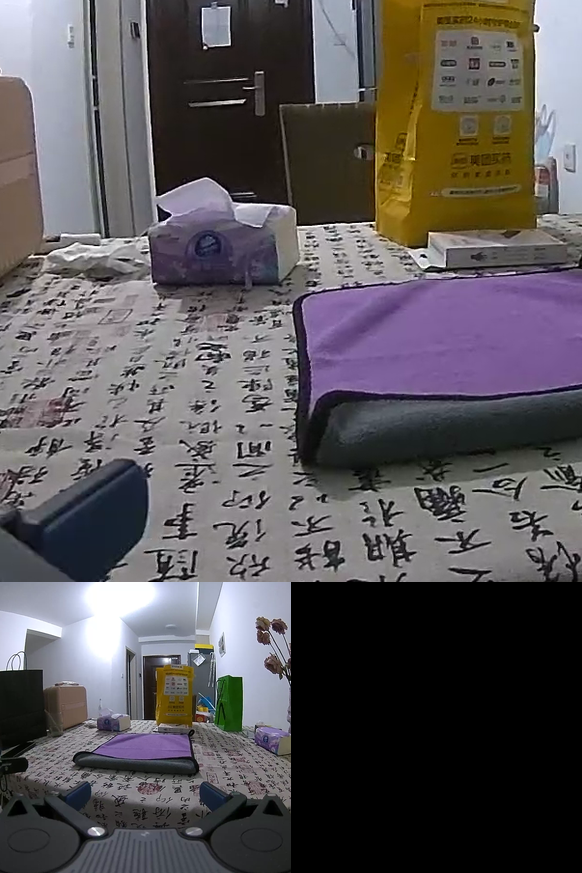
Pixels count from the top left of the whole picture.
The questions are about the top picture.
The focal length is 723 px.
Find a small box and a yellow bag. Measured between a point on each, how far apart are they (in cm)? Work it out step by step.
Small box: at (497, 246), depth: about 71.1 cm
Yellow bag: at (457, 120), depth: about 78.1 cm
Difference in the image plane: about 14.8 cm
Depth difference = 78.1 - 71.1 = 7.0 cm
Straight-line distance = sqrt(difference in the image plane^2 + depth difference^2) = sqrt(14.8^2 + 7.0^2) = 16.4 cm
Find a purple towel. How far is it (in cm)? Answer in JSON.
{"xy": [481, 333], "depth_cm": 51.3}
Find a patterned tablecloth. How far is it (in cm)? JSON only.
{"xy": [192, 444], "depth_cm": 36.5}
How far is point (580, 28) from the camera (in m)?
2.039
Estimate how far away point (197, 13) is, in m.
4.596
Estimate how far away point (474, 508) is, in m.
0.299
